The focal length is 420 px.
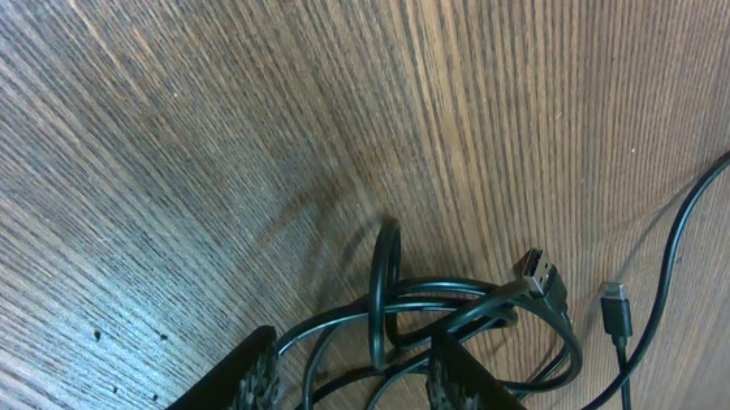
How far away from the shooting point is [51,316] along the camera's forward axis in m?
0.102

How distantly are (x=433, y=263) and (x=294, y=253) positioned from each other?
4.8cm

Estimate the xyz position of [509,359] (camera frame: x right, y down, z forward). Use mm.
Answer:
(67, 72, 196)

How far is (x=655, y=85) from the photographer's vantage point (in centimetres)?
13.1

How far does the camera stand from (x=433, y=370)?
9.0 cm

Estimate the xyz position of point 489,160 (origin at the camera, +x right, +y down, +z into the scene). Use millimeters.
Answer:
(37, -13, 124)

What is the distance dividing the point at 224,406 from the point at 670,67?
5.97 inches

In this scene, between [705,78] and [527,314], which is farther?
[527,314]

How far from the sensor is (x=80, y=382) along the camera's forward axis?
4.58 inches

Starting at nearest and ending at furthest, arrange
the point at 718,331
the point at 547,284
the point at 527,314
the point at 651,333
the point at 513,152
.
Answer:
the point at 513,152 < the point at 547,284 < the point at 527,314 < the point at 651,333 < the point at 718,331

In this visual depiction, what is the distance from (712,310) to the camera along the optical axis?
250 millimetres

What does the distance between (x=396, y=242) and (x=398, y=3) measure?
0.063 m

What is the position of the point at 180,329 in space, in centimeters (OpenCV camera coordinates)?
(-5.2, 3.5, 11.9)

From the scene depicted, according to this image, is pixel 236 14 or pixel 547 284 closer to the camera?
pixel 236 14

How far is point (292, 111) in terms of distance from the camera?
95mm

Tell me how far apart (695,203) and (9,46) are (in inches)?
9.06

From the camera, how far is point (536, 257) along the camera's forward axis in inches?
6.14

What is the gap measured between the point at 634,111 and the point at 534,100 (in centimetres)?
4.2

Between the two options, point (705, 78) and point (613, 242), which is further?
point (613, 242)

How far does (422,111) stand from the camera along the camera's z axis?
0.107 m

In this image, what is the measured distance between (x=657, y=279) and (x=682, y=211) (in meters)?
0.048

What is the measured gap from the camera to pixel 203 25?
0.080m

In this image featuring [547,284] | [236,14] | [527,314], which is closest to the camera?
[236,14]
